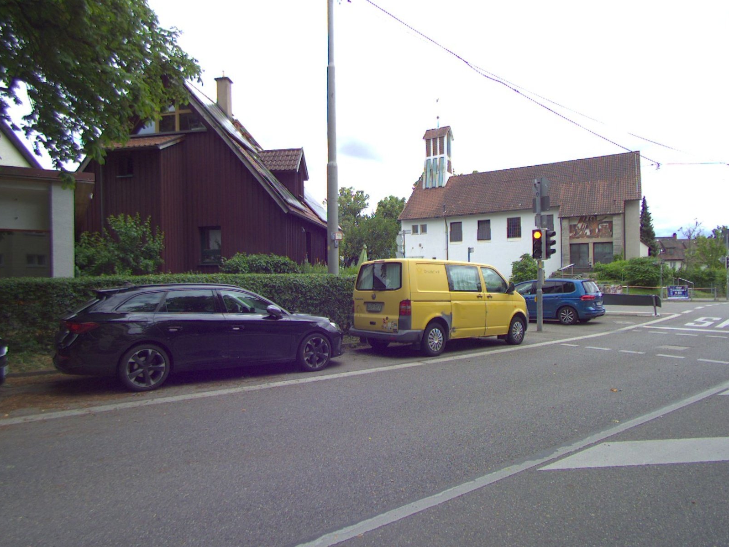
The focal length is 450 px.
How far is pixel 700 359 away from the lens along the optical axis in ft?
28.1

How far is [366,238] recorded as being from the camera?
67.7 ft

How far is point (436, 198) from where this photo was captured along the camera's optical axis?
185 feet

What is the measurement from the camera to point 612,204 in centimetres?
4422

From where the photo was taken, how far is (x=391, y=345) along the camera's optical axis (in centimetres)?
1024

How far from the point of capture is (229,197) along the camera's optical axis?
1608cm

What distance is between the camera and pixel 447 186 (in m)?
57.4

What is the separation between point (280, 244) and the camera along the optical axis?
1583 cm

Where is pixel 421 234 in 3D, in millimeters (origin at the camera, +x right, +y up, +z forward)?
(6894, 4610, 55747)

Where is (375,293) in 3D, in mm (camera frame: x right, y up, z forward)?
(220, -403, 9264)

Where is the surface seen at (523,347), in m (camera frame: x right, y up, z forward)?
(3.46, -1.56, 10.01)

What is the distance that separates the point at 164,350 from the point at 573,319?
1468cm

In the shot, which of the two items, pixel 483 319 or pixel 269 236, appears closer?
pixel 483 319

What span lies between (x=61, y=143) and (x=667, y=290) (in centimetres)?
3615

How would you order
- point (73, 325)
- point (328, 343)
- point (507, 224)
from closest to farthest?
point (73, 325) < point (328, 343) < point (507, 224)

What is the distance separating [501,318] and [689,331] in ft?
20.1

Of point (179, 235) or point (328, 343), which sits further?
point (179, 235)

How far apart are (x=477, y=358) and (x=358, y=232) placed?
13.1m

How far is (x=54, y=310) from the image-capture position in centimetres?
769

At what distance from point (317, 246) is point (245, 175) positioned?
18.4 ft

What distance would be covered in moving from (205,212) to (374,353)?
10.0 meters

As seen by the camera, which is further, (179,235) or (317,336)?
(179,235)

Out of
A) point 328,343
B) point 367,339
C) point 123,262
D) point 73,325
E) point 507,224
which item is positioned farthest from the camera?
point 507,224
